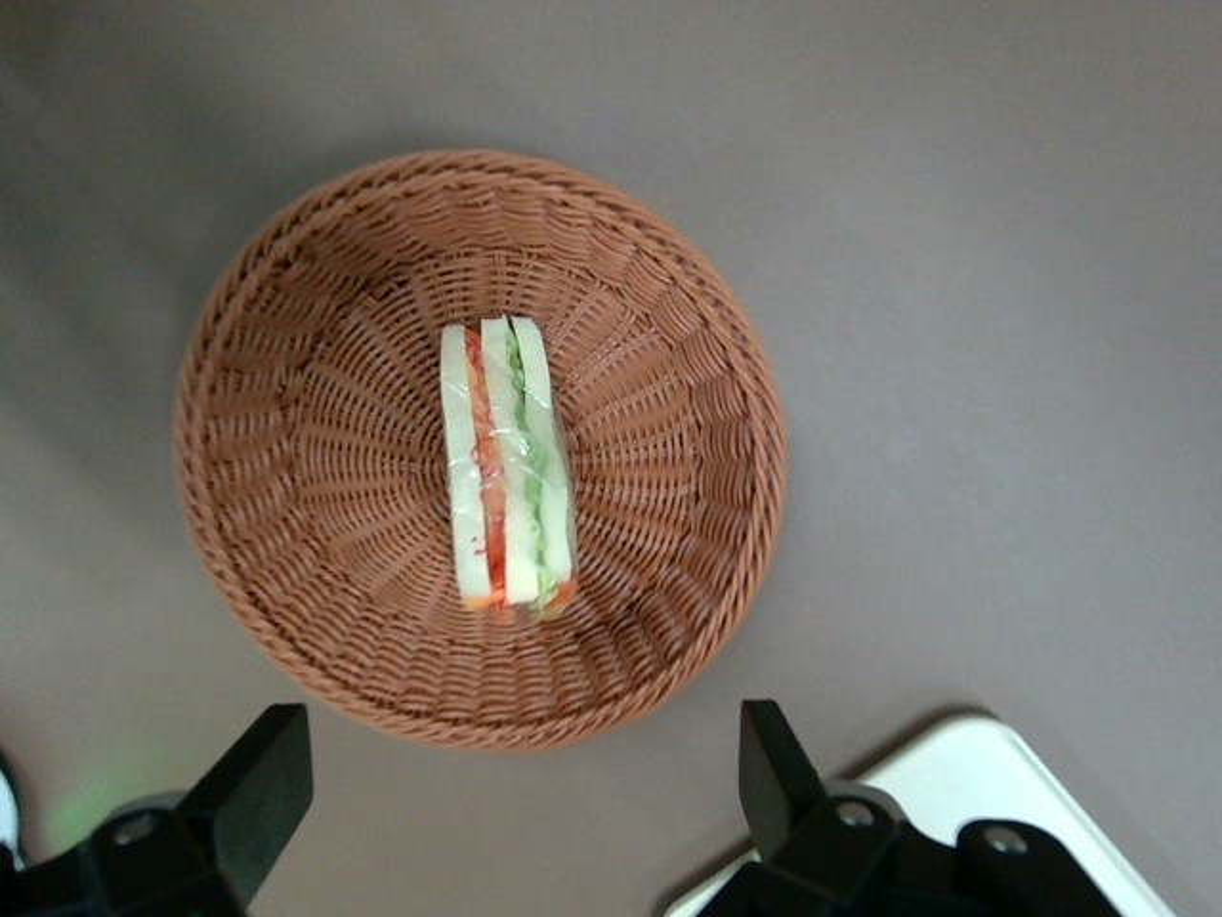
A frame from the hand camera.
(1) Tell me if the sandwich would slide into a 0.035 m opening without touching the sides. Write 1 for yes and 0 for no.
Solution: 0
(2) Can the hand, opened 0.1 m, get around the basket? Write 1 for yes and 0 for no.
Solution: 0
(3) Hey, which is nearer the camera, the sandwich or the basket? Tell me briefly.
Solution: The sandwich is in front.
